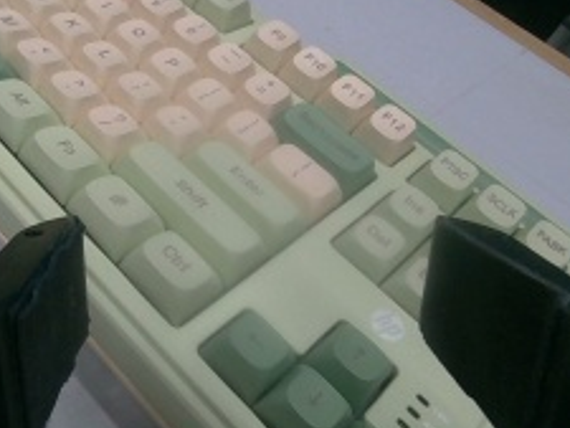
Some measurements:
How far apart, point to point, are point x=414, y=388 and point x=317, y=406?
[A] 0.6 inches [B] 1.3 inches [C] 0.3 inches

B

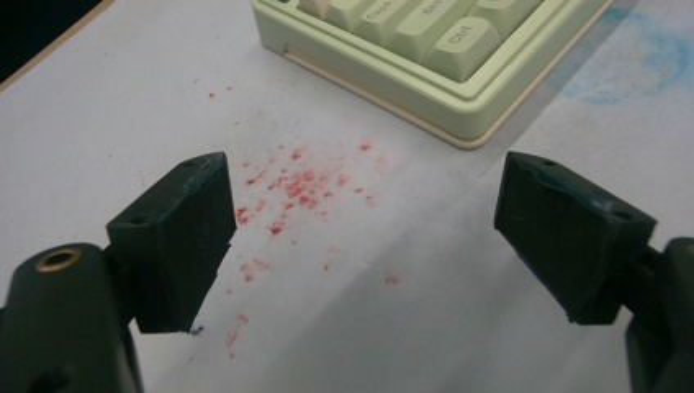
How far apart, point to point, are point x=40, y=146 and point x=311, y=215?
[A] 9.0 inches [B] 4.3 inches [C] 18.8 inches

A

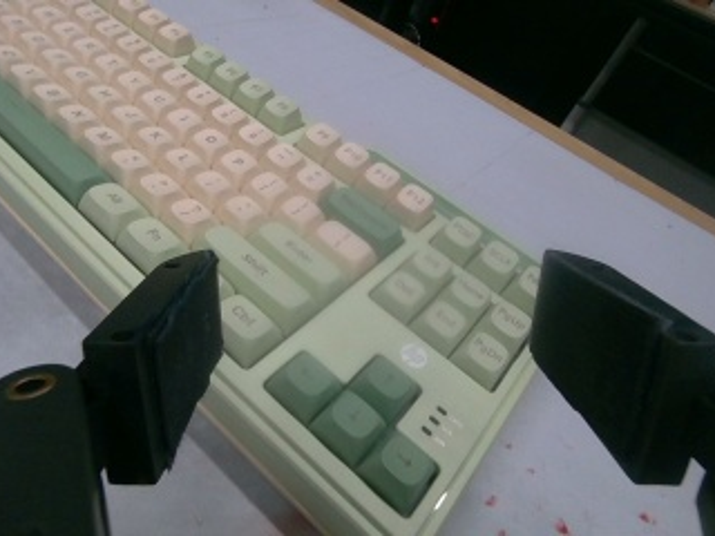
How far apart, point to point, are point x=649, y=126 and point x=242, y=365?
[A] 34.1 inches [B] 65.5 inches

B

